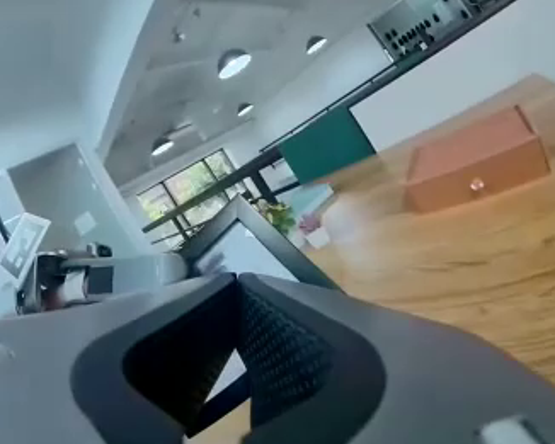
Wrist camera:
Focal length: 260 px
more remote of the surface at [41, 169] and the surface at [397, 121] ... surface at [41, 169]
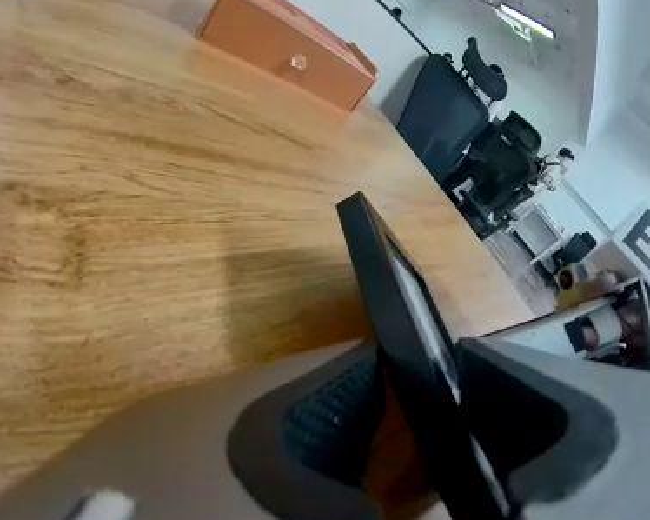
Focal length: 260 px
more remote of the surface at [614, 166] and the surface at [305, 18] ... surface at [614, 166]
